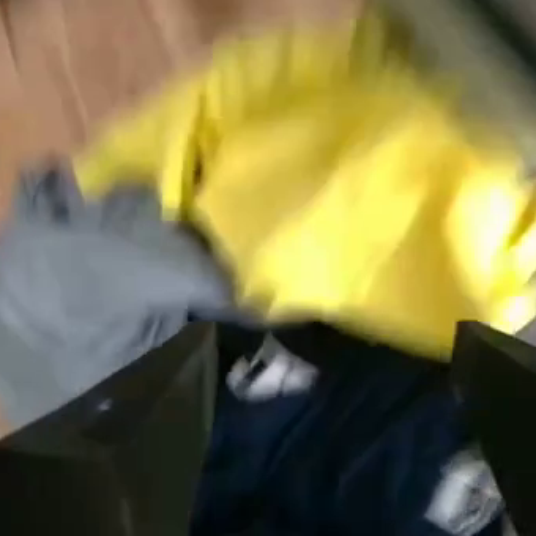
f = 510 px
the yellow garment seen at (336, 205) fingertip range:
16.6 cm
